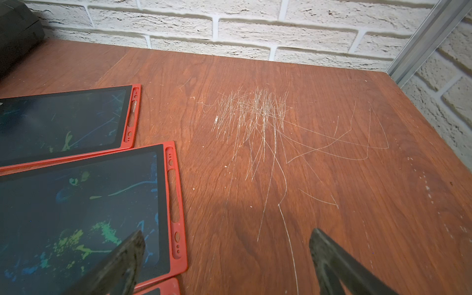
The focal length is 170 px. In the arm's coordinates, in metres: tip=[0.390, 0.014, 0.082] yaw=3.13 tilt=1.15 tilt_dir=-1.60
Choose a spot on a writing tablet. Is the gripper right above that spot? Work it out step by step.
Writing tablet: pixel (72, 207)
Where the gripper would land: (226, 259)
Gap right in the image: about -0.157 m
Gap up in the image: about 0.039 m
Image right, in the arm's axes = (cos(yaw), sin(yaw)) = (cos(3.13), sin(3.13)) = (-1.000, 0.012)
Image up, in the arm's axes = (-sin(yaw), cos(yaw)) = (-0.012, -1.000)
Move = gap right * image right + gap up * image up = -0.157 * (-1.000, 0.012) + 0.039 * (-0.012, -1.000) = (0.157, -0.041) m
Target = tip + move = (0.390, 0.014) + (0.157, -0.041) = (0.547, -0.027) m
Distance to move = sqrt(0.157^2 + (-0.041)^2) = 0.162 m
Lined up (within 0.02 m)? 0.162 >= 0.02, so no
